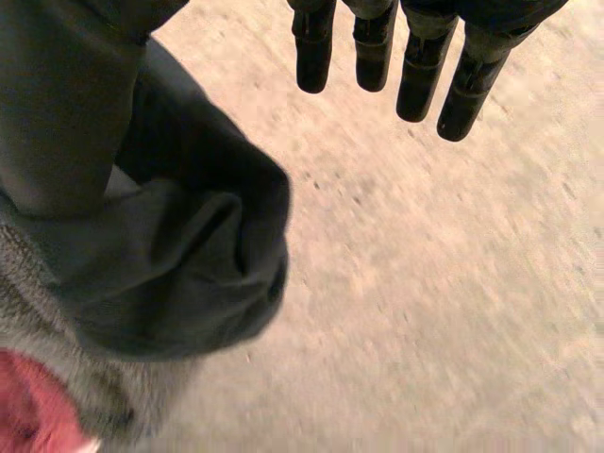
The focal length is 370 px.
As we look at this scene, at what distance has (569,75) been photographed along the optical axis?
60.5 centimetres

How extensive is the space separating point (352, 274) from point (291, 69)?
360mm

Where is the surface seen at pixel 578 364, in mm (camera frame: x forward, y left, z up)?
(665, -506, -255)

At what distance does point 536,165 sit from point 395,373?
43.6cm

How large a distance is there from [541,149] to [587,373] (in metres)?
0.415

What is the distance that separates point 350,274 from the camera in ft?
2.135

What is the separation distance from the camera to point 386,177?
63.0cm

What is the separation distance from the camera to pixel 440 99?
61.0 cm

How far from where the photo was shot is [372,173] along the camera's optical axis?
0.629 meters

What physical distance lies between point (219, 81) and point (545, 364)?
0.761 m

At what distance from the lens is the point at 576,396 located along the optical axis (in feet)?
2.207

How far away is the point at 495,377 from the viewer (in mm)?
670

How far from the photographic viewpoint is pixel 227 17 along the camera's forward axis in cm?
60.1

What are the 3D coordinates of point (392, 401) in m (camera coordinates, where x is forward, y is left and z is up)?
(0.678, -0.171, -0.327)

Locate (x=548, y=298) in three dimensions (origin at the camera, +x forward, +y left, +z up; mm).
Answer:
(652, -443, -133)

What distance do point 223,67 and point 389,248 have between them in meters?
0.413

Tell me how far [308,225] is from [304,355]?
0.237 m

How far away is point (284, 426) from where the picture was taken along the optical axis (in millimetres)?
686
